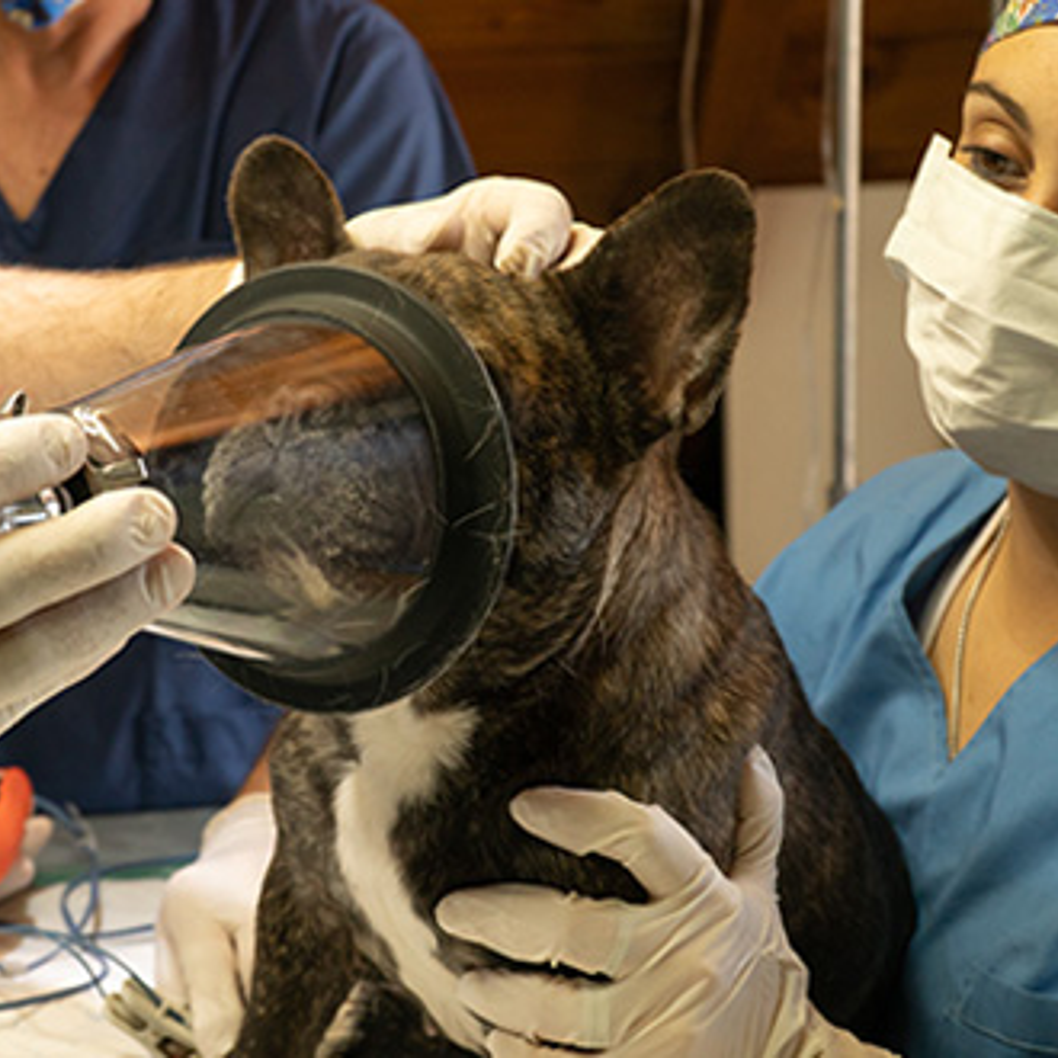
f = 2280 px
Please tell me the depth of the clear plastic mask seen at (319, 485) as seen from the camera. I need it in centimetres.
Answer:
Around 58.2 centimetres
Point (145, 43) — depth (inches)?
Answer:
Around 45.6 inches
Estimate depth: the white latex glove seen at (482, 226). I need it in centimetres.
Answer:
Around 78.6 centimetres
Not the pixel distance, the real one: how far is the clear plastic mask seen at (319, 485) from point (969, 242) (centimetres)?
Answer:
Around 36.5 centimetres
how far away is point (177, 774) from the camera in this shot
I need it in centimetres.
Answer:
Around 114.6 centimetres
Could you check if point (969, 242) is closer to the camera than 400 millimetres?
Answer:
Nope
